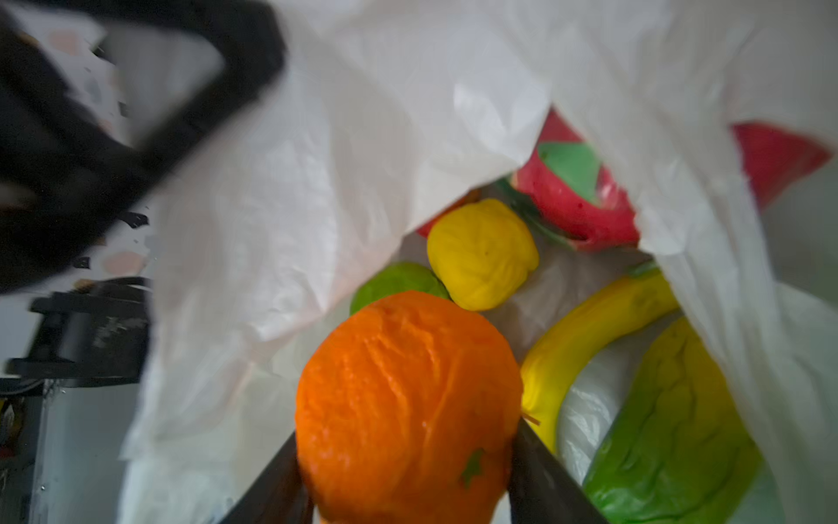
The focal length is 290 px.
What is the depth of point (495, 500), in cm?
7.5
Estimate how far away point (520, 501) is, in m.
0.079
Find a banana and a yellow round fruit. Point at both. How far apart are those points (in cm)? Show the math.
Banana: at (635, 299), depth ≈ 15.5 cm
Yellow round fruit: at (481, 246), depth ≈ 17.2 cm
Offset in the image plane ≈ 8.3 cm
Depth offset = 17.2 - 15.5 = 1.7 cm
Straight-line distance = √(offset in the image plane² + depth offset²) = √(8.3² + 1.7²) = 8.5 cm
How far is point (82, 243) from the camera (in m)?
0.073
